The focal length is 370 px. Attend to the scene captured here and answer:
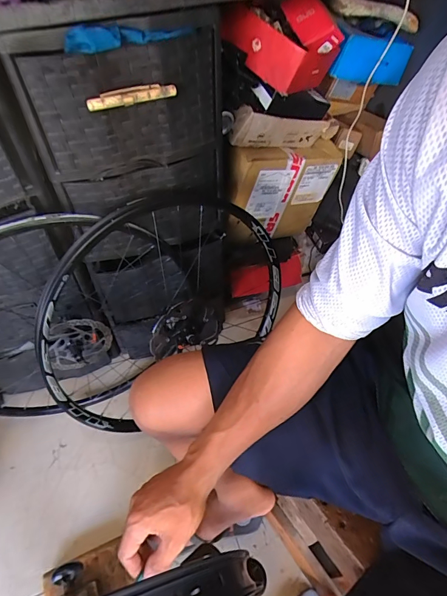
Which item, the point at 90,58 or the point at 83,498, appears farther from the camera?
the point at 83,498

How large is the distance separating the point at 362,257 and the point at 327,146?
0.710 m

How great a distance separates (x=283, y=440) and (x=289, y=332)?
19.1 cm

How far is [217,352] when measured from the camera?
0.529 metres

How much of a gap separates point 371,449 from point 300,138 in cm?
71.3

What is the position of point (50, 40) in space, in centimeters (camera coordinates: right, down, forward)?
(-24.5, -36.4, 52.1)

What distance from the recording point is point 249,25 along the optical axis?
0.687 meters

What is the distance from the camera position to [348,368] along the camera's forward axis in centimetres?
48.2

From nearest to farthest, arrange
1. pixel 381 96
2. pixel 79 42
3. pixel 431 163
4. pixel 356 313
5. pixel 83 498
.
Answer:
1. pixel 431 163
2. pixel 356 313
3. pixel 79 42
4. pixel 83 498
5. pixel 381 96

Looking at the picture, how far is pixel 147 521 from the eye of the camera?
0.420 metres

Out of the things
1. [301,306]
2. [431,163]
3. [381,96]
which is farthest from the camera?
[381,96]

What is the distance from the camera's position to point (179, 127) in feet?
2.151

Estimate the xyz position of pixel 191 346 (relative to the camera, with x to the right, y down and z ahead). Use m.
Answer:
(-0.074, 0.111, 0.844)

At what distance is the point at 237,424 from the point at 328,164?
72.0 cm

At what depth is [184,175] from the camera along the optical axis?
2.395 feet

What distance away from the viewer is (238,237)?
98.7cm

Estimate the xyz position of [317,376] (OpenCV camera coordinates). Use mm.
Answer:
(109, 91, 429)

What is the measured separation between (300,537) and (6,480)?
2.360 feet

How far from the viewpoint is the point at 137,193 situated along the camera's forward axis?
2.404ft

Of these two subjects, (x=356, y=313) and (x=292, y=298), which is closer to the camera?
(x=356, y=313)

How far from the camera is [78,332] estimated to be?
78.9 cm

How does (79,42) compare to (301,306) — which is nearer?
(301,306)

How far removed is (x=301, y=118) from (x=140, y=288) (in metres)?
0.530
